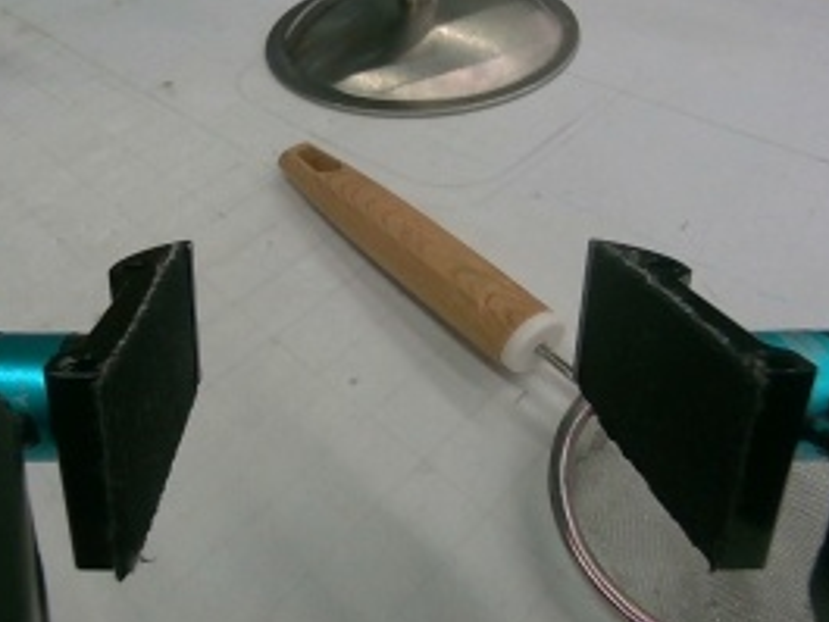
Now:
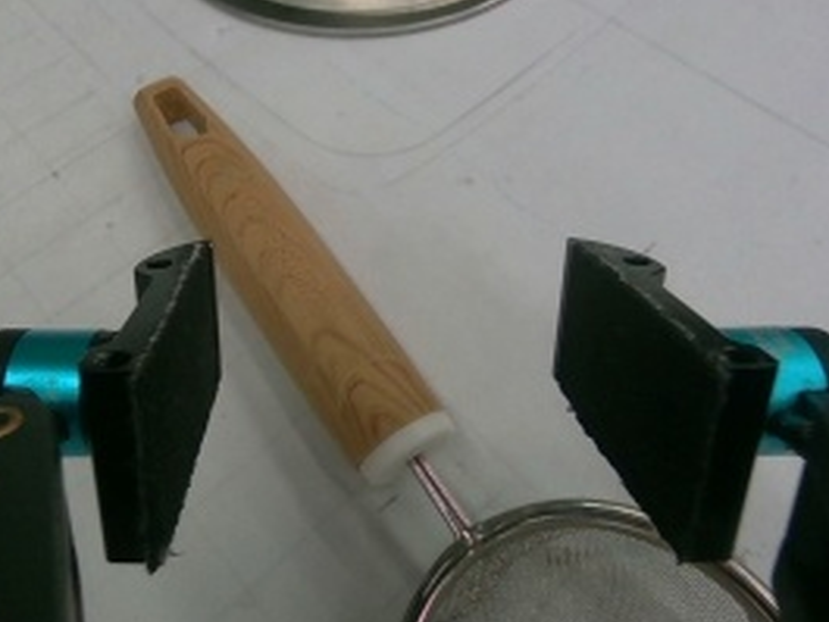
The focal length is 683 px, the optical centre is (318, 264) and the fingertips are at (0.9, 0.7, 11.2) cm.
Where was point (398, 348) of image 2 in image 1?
[514, 277]
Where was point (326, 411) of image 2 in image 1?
[471, 320]
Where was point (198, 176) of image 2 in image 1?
[343, 193]
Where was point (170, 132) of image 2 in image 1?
[314, 171]
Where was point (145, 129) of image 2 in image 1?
[288, 179]
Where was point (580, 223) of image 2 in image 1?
[629, 216]
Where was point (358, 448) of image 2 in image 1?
[500, 338]
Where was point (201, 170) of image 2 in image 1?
[345, 189]
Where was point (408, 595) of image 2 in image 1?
[546, 453]
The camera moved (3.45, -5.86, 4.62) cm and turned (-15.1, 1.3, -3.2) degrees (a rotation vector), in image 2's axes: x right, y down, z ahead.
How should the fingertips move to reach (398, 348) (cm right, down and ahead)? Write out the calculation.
Same point in image 1: (514, 277)
Lens distortion: small
Without the rotation = (514, 277) rotated by (15.1, -1.3, 3.2) degrees = (507, 105)
Parallax in y = 105 - 348 = -243 px
Pixels from centre = 105 - 264 = -159 px
Depth = (focal length * move down - pixels from centre * move ahead) / parallax = (683 * (-5.86) - (-159) * 4.62) / (-243) = (-4002.38 - (-734.58)) / (-243) = -3267.8 / (-243) = 13.4 cm
Right of the camera = (x - centre x) * depth / focal length = (398 - 318) * 13.4 / 683 = 1.6 cm
Down from the camera = (y - centre y) * depth / focal length = (348 - 264) * 13.4 / 683 = 1.6 cm
Offset = (right, down, depth) - fingertips = (1.6, 1.6, 13.4) - (0.9, 0.7, 11.2) = (0.7, 0.9, 2.2) cm
Is that point where the fingertips would close? no
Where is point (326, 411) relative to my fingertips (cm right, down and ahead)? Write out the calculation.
Same point in image 1: (471, 320)
Lens distortion: small
Without the rotation = (471, 320) rotated by (15.1, -1.3, 3.2) degrees = (458, 147)
Parallax in y = 147 - 411 = -264 px
Pixels from centre = 147 - 264 = -117 px
Depth = (focal length * move down - pixels from centre * move ahead) / parallax = (683 * (-5.86) - (-117) * 4.62) / (-264) = (-4002.38 - (-540.54)) / (-264) = -3461.84 / (-264) = 13.1 cm
Right of the camera = (x - centre x) * depth / focal length = (326 - 318) * 13.1 / 683 = 0.2 cm
Down from the camera = (y - centre y) * depth / focal length = (411 - 264) * 13.1 / 683 = 2.8 cm
Offset = (right, down, depth) - fingertips = (0.2, 2.8, 13.1) - (0.9, 0.7, 11.2) = (-0.7, 2.1, 1.9) cm
Is that point where the fingertips would close? no
